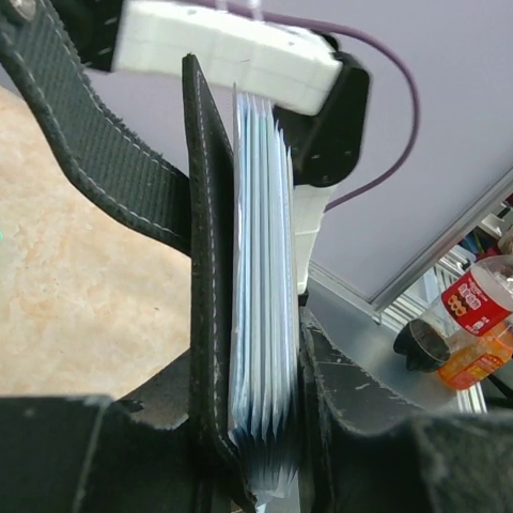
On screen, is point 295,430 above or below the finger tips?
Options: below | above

below

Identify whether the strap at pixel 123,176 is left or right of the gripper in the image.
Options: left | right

left

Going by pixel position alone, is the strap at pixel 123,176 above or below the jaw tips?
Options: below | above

above

